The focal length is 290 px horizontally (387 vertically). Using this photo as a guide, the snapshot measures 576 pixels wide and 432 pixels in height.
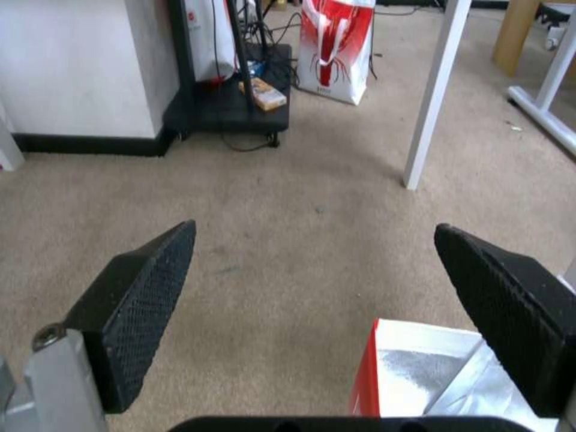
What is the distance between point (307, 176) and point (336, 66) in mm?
459

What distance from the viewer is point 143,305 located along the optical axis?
0.074 meters

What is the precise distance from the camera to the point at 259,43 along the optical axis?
140.2cm

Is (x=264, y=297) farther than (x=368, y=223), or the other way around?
(x=368, y=223)

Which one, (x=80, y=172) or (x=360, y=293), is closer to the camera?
(x=360, y=293)

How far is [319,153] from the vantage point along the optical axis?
3.170 feet

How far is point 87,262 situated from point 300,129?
72.2 cm

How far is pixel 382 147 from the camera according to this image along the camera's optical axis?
100.5cm

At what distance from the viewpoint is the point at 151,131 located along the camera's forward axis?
0.892m

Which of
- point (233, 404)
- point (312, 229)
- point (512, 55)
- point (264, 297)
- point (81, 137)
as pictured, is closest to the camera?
point (233, 404)

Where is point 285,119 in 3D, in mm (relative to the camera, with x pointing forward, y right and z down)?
(948, -6, -247)

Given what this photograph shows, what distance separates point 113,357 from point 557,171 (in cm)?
126.5

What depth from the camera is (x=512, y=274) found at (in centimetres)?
8.3

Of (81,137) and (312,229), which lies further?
(81,137)

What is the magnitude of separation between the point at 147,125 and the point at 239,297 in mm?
542

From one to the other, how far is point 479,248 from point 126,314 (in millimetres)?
108

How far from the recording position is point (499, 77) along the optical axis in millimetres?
1468

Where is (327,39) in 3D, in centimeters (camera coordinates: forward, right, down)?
(111.4, 15.3, -52.2)

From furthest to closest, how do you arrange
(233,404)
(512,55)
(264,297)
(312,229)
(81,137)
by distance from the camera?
(512,55), (81,137), (312,229), (264,297), (233,404)

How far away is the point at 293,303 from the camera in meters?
0.603

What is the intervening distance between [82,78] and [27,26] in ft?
0.449

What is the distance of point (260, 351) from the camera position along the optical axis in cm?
53.5

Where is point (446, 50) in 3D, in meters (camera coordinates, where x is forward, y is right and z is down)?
(0.656, 0.363, -0.291)
